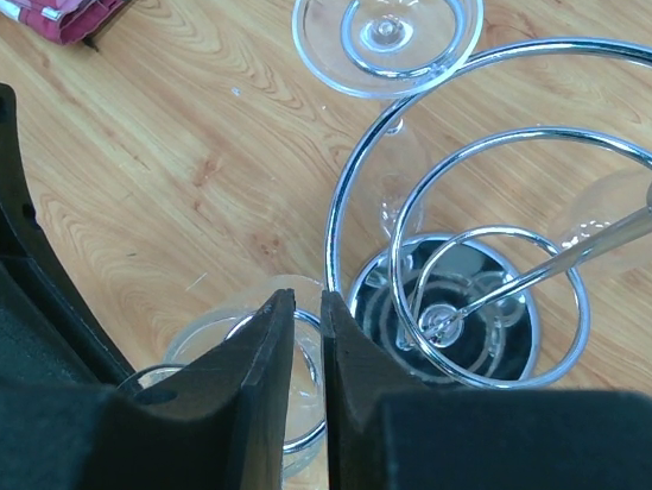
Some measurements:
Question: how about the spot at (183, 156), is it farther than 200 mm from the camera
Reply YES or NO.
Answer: YES

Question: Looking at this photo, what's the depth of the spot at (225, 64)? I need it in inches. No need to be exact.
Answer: Maybe 19 in.

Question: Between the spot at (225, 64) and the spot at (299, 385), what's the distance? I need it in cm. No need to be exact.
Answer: The distance is about 29 cm.

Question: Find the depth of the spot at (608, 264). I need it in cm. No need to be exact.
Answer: 37 cm.

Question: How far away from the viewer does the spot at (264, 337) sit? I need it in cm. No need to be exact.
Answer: It's roughly 11 cm from the lens.

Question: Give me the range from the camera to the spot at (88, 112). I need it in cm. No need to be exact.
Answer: It's 47 cm away.

